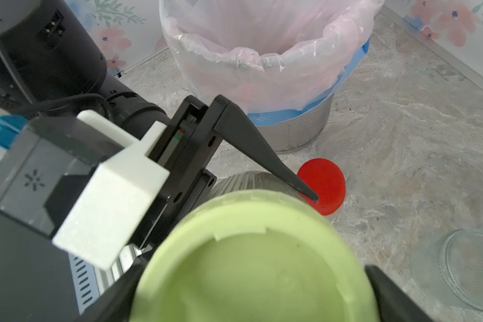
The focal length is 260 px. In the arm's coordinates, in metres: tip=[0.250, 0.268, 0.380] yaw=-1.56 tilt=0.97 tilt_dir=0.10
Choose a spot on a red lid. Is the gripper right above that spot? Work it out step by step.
Red lid: at (321, 174)
Going straight down, the gripper lands at: (286, 283)
Error right in the picture ~ 0.055 m
Error up in the picture ~ 0.122 m
Picture right, in the arm's axes = (cos(yaw), sin(yaw)) = (cos(-1.56), sin(-1.56)) = (0.011, -1.000)
Picture up, in the arm's axes = (-sin(yaw), cos(yaw)) = (1.000, 0.011)
Move = error right * picture right + error up * picture up = 0.055 * (0.011, -1.000) + 0.122 * (1.000, 0.011) = (0.123, -0.054) m
Target = tip + move = (0.250, 0.268) + (0.123, -0.054) = (0.373, 0.214) m
Distance to move = sqrt(0.123**2 + (-0.054)**2) = 0.134 m
Lined up (within 0.02 m)? 0.134 >= 0.02, so no
